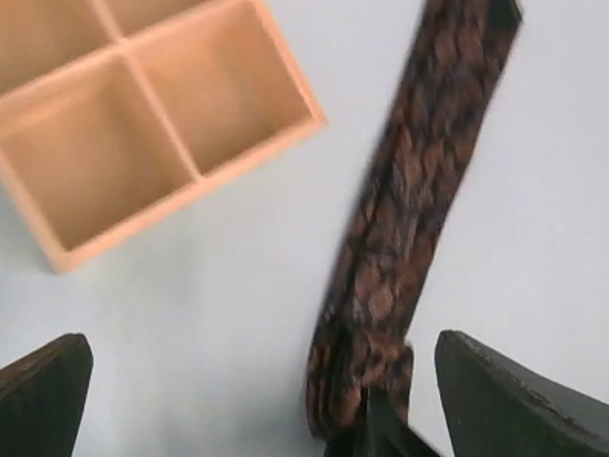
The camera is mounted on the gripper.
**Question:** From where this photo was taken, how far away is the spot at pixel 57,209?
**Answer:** about 0.310 meters

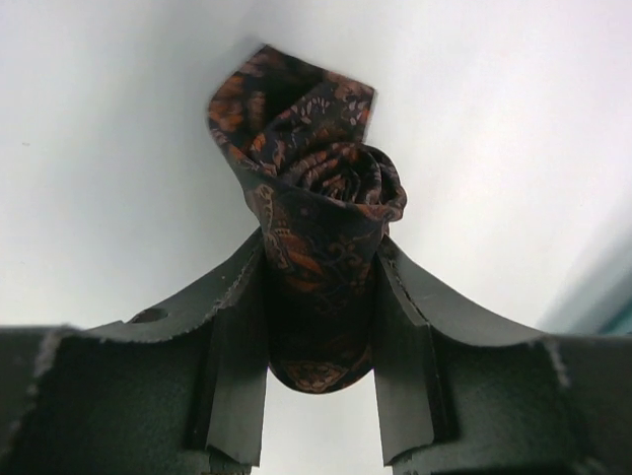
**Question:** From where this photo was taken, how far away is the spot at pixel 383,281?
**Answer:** about 0.104 meters

